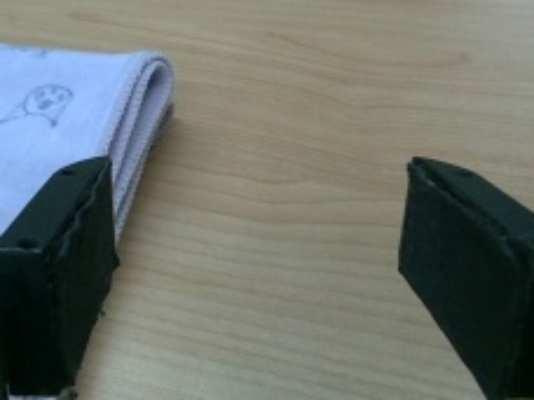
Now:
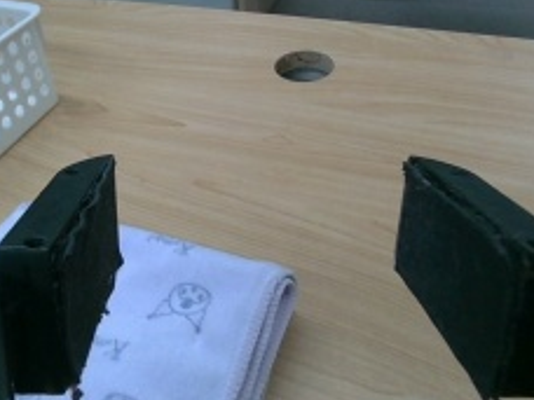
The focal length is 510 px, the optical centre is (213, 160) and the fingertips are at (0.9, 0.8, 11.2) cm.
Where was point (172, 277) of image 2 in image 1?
[27, 82]
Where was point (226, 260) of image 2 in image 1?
[89, 57]
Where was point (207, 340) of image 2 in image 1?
[64, 130]
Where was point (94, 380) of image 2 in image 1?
out of view
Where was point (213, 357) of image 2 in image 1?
[69, 145]
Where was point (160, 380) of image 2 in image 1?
[4, 173]
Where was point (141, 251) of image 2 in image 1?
out of view
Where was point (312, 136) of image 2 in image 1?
out of view
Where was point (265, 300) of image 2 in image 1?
[130, 81]
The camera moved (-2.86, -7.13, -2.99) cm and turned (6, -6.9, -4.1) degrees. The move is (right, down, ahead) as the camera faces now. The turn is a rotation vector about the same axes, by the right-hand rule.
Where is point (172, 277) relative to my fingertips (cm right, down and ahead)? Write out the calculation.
In image 1: (27, 82)
Lens distortion: small
Corrected for the turn = (27, 82) rotated by (-6, 6.9, 4.1) degrees = (99, 127)
Parallax in y = 127 - 277 = -150 px
Pixels from centre = 127 - 160 = -33 px
Depth = (focal length × move down - pixels from centre × move ahead) / parallax = (510 × (-7.13) - (-33) × (-2.99)) / (-150) = (-3636.3 - 98.67) / (-150) = -3734.97 / (-150) = 24.9 cm
Right of the camera = (x - centre x) × depth / focal length = (172 - 213) × 24.9 / 510 = -2.0 cm
Down from the camera = (y - centre y) × depth / focal length = (277 - 160) × 24.9 / 510 = 5.7 cm
From the fingertips = (right, down, depth) - fingertips = (-2.0, 5.7, 24.9) - (0.9, 0.8, 11.2) = (-2.9, 4.9, 13.7) cm
Would closing now pinch that exact spot? no
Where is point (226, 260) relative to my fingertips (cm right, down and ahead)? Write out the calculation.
In image 1: (89, 57)
Lens distortion: small
Corrected for the turn = (89, 57) rotated by (-6, 6.9, 4.1) degrees = (159, 107)
Parallax in y = 107 - 260 = -153 px
Pixels from centre = 107 - 160 = -53 px
Depth = (focal length × move down - pixels from centre × move ahead) / parallax = (510 × (-7.13) - (-53) × (-2.99)) / (-153) = (-3636.3 - 158.47) / (-153) = -3794.77 / (-153) = 24.8 cm
Right of the camera = (x - centre x) × depth / focal length = (226 - 213) × 24.8 / 510 = 0.6 cm
Down from the camera = (y - centre y) × depth / focal length = (260 - 160) × 24.8 / 510 = 4.9 cm
From the fingertips = (right, down, depth) - fingertips = (0.6, 4.9, 24.8) - (0.9, 0.8, 11.2) = (-0.3, 4.1, 13.6) cm
Would closing now pinch that exact spot? no
